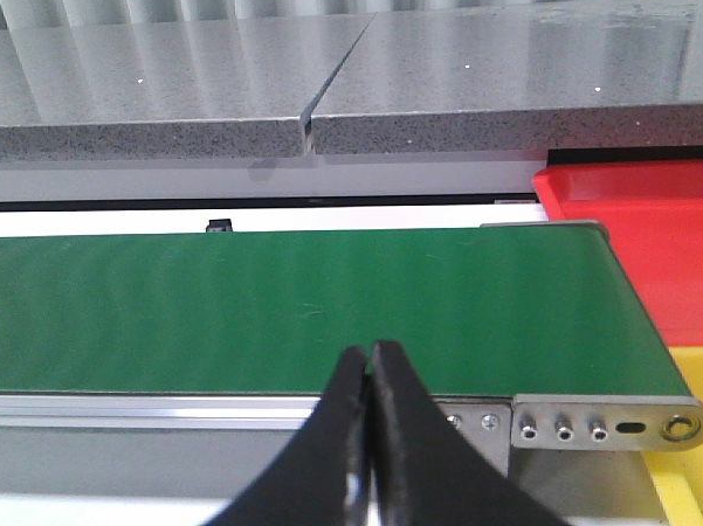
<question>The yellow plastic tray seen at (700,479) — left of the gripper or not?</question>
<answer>No</answer>
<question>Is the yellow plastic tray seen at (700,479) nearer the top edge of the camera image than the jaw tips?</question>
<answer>No</answer>
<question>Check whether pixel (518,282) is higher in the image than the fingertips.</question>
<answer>Yes</answer>
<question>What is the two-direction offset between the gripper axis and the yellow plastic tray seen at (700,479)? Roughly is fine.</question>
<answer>Right: 16 centimeters, down: 14 centimeters</answer>
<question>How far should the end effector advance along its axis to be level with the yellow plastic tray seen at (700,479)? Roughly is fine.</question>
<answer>13 centimeters</answer>
